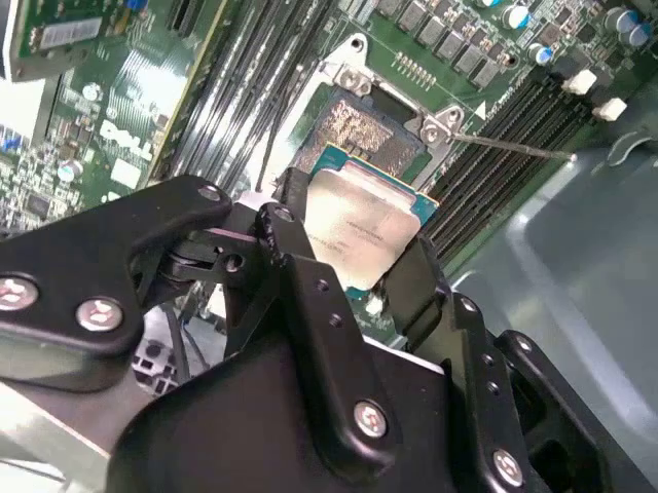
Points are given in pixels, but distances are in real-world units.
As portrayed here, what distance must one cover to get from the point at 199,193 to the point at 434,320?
0.243 ft

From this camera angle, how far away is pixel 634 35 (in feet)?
0.548

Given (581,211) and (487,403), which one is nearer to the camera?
(487,403)

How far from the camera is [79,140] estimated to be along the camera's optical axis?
20.3 cm

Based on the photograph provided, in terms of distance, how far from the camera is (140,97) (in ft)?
0.629

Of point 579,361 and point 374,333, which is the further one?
point 374,333

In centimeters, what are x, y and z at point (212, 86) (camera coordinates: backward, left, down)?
(-18.6, 5.3, -7.2)

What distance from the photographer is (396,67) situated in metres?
0.183

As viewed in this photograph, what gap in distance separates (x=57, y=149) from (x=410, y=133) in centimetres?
17.9

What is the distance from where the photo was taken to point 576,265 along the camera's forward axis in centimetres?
17.9

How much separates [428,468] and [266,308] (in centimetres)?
4.4

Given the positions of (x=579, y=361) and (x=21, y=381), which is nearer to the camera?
(x=21, y=381)

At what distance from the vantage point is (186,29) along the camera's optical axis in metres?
0.167

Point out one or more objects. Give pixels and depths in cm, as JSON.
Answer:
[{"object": "cpu", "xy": [360, 229], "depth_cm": 14.4}, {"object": "open socket", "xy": [362, 123], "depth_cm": 19.3}]

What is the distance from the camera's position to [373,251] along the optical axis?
0.148m

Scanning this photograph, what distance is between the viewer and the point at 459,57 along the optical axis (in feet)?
0.577

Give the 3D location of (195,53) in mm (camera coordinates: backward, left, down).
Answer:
(-181, 59, -86)

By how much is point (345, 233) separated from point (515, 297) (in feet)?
0.340
